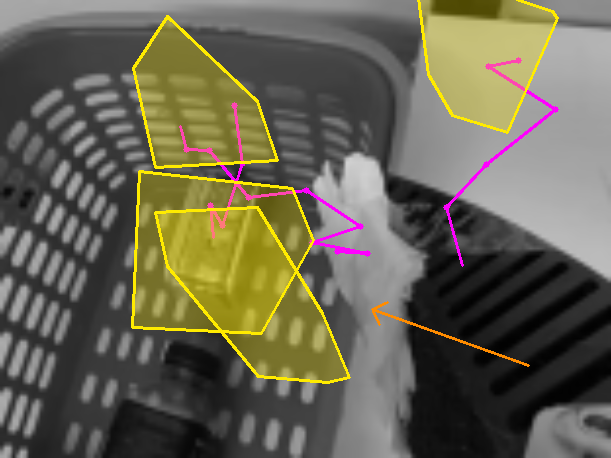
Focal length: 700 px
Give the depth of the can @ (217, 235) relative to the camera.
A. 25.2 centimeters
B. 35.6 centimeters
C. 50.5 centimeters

C

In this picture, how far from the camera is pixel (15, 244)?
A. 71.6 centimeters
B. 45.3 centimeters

B

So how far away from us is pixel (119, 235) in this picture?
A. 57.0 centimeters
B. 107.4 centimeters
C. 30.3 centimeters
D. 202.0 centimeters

A

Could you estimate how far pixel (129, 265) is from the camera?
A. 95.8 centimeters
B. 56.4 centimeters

B

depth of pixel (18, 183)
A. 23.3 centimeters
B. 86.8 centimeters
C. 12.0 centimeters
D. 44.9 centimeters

D

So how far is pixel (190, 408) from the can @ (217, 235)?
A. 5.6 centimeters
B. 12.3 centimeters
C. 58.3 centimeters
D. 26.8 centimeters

B

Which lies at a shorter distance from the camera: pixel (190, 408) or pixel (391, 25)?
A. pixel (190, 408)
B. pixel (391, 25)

A

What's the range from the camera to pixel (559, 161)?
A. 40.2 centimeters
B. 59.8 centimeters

A

